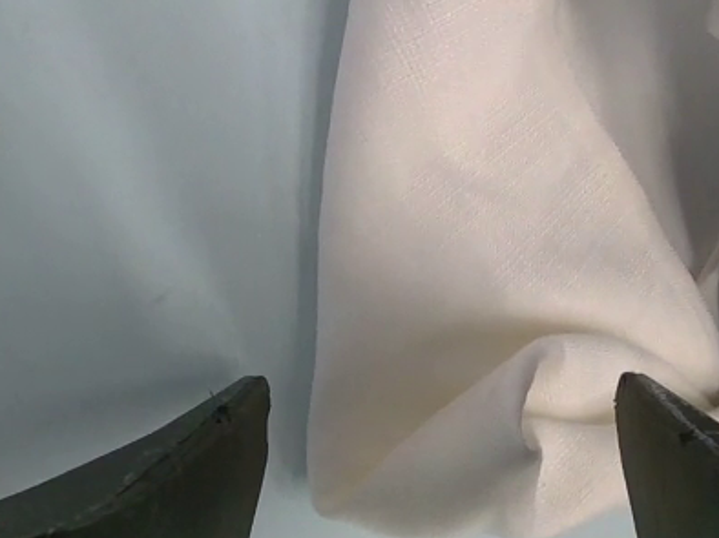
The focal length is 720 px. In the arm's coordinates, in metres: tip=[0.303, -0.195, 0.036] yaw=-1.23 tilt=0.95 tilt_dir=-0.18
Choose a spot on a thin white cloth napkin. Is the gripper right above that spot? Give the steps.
Thin white cloth napkin: pixel (555, 216)
Going straight down, the gripper lands at: (374, 372)
Error right in the image ≈ 0.048 m
Error up in the image ≈ 0.038 m
Image right, in the arm's axes = (cos(yaw), sin(yaw)) = (cos(-1.23), sin(-1.23)) = (0.334, -0.942)
Image up, in the arm's axes = (-sin(yaw), cos(yaw)) = (0.942, 0.334)
Move = error right × image right + error up × image up = 0.048 × (0.334, -0.942) + 0.038 × (0.942, 0.334) = (0.052, -0.033) m
Target = tip + move = (0.303, -0.195) + (0.052, -0.033) = (0.355, -0.228) m
Length of the move = √(0.052² + (-0.033)²) = 0.062 m
Lined up (within 0.02 m)? 0.062 ≥ 0.02, so no
